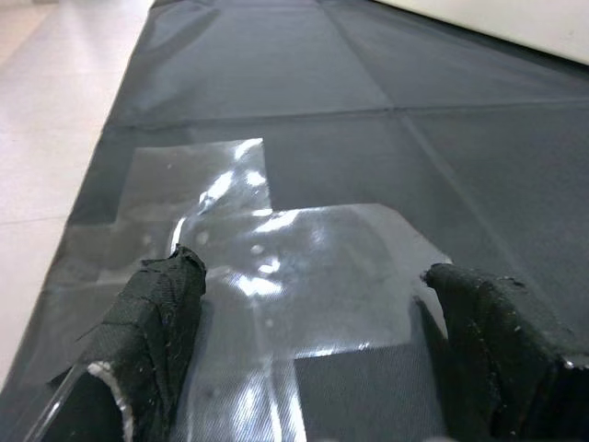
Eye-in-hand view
### Estimate the true distance between the black cloth at pixel x=369, y=74 and the point at x=179, y=422.
[A] 328mm
[B] 495mm
[C] 144mm
[D] 217mm
D

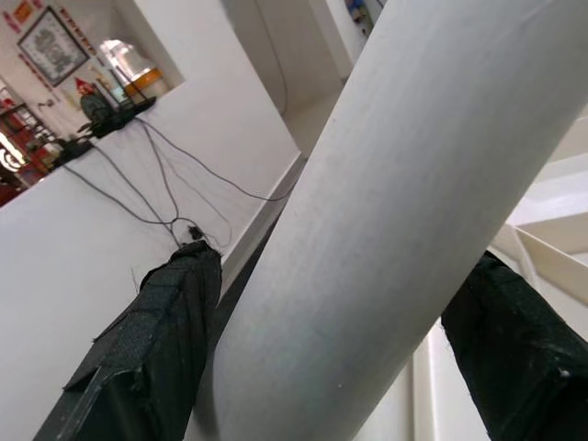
### Estimate the true distance between the leg at pixel x=368, y=230 and the point at x=128, y=328.
[A] 47mm
[B] 12mm
[C] 24mm
A

